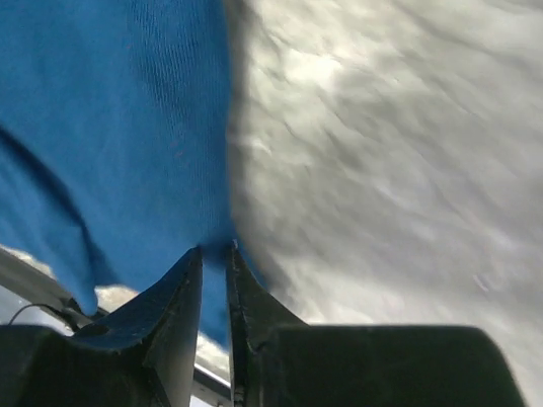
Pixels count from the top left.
Can you tell me the distance from the gripper's fingers to the blue cloth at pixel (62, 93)? No need to be exact. Reply in plain English.
The distance from the fingertips to the blue cloth is 77mm.
